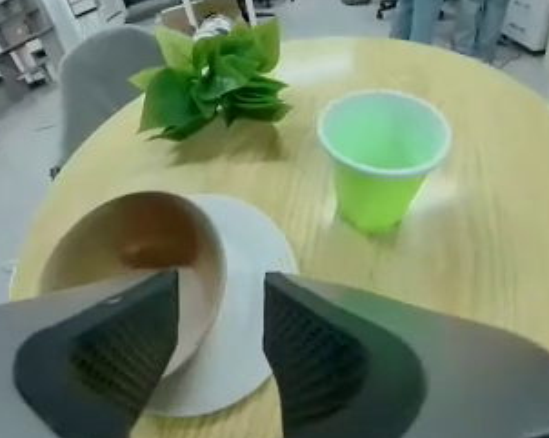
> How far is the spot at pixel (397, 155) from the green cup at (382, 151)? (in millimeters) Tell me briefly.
roughly 10 mm
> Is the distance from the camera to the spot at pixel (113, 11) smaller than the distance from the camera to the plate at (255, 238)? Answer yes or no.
No.
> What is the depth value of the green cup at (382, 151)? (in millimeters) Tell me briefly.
About 188 mm from the camera.
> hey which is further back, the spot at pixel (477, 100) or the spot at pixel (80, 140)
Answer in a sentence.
My answer is the spot at pixel (80, 140).
